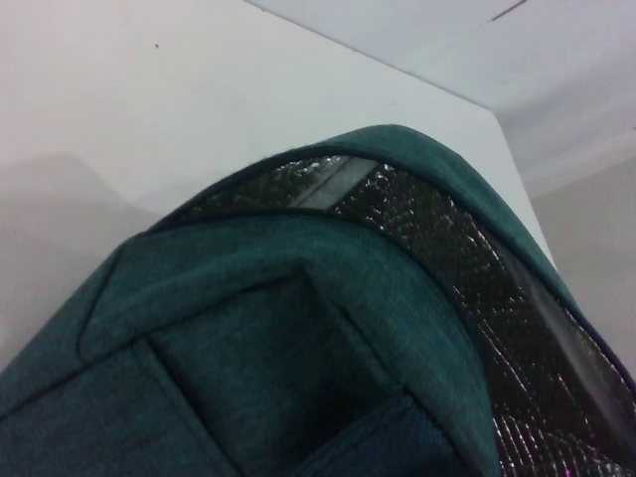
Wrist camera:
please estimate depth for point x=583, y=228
Roughly 1.470 meters from the viewpoint.
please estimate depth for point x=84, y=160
Roughly 0.306 meters from the viewpoint.
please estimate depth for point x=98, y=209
Roughly 0.303 meters from the viewpoint.
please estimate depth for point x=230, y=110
Roughly 0.410 meters from the viewpoint.
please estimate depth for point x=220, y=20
Roughly 0.434 meters from the viewpoint.
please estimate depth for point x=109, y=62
Roughly 0.342 meters from the viewpoint.
